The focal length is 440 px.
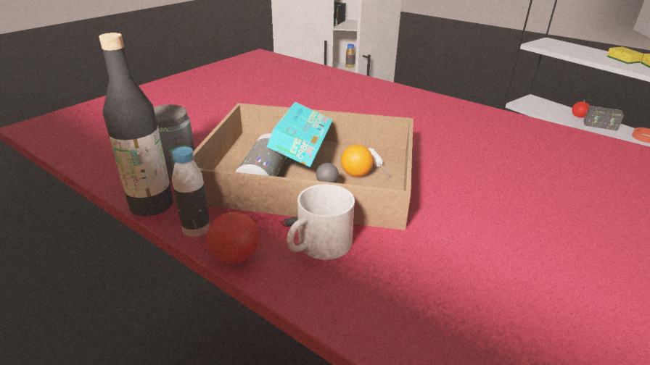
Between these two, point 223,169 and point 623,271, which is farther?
point 223,169

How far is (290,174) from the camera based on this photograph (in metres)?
0.888

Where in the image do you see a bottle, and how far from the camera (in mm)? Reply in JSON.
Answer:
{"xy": [189, 193], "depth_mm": 680}

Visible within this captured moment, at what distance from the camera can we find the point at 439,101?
123.4 cm

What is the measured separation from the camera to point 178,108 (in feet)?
2.805

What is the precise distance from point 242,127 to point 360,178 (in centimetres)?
33.3

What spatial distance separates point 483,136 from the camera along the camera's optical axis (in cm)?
105.3

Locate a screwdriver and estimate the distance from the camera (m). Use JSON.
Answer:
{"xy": [378, 161], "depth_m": 0.905}

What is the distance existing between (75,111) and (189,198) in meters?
0.669

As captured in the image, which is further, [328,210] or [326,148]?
[326,148]

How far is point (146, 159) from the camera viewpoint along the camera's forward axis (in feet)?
2.355

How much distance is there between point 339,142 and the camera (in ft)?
3.317

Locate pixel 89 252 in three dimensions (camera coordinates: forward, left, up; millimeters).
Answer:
(1613, 865, -257)

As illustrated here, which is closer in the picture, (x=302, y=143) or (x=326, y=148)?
(x=302, y=143)

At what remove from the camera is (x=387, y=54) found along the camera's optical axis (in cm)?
187.6

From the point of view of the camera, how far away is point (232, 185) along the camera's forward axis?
30.03 inches

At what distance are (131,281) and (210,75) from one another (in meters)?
0.745

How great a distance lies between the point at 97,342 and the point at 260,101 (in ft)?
2.793

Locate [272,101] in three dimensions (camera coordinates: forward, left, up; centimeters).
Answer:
(121.8, 14.6, 22.4)

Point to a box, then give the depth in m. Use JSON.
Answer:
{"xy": [299, 134], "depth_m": 0.836}
